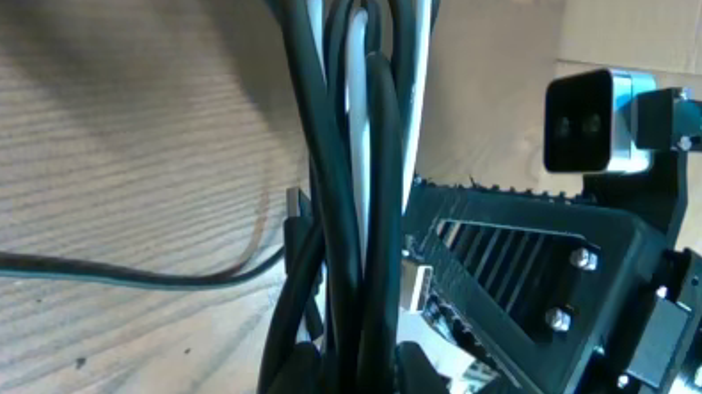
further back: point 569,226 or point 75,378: Point 75,378
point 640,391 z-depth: 16.8 centimeters
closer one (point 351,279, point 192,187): Point 351,279
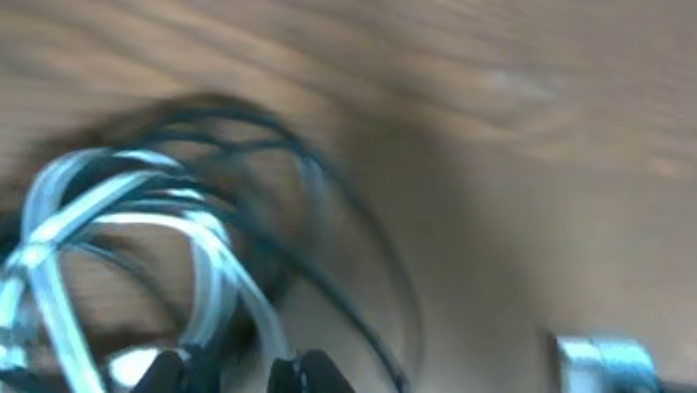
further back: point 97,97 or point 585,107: Point 585,107
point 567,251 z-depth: 51.0 centimeters
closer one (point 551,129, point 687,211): Point 551,129
